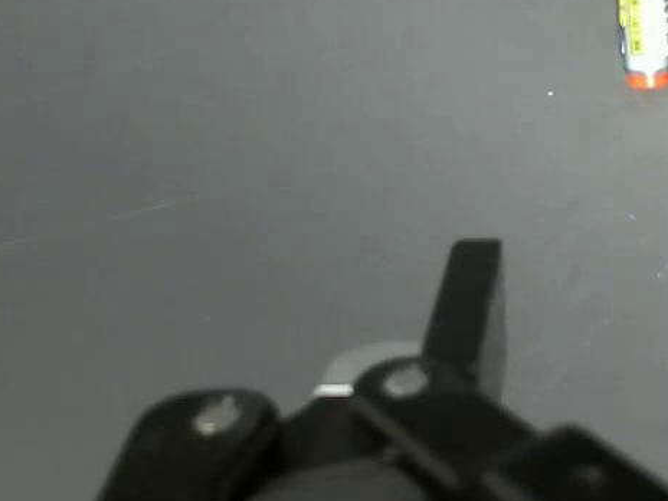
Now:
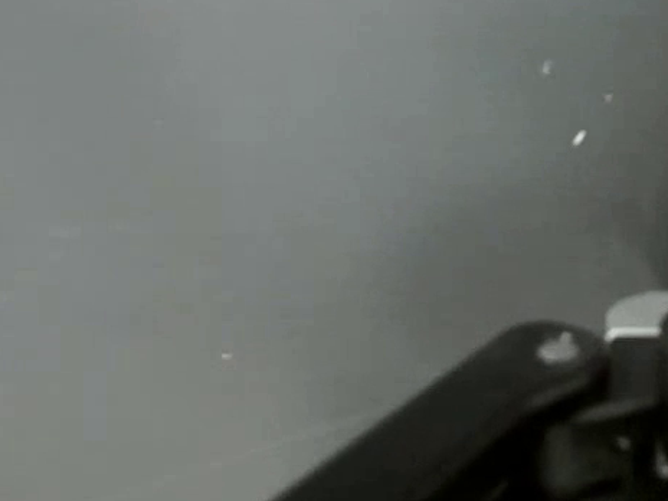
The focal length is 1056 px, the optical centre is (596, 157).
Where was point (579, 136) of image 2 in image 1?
out of view
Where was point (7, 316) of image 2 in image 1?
out of view
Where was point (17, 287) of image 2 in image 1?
out of view
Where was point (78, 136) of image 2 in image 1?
out of view
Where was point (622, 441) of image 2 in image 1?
on the gripper
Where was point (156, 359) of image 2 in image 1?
out of view
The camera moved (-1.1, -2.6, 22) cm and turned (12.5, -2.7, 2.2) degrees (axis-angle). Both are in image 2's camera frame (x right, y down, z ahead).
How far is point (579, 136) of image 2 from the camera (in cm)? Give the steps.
Same point in image 1: out of view, so can't triangulate
Depth by eye: about 18.3 cm
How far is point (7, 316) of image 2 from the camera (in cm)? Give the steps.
Same point in image 1: out of view, so can't triangulate
Depth by eye: about 19.8 cm
